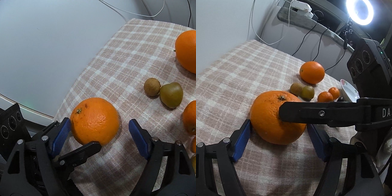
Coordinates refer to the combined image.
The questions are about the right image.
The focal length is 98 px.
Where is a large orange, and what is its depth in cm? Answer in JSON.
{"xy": [275, 121], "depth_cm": 9.0}
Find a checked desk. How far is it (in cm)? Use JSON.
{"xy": [221, 78], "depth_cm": 15.8}
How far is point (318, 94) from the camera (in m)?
0.253
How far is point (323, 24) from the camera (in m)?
0.937
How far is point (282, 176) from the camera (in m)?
0.089
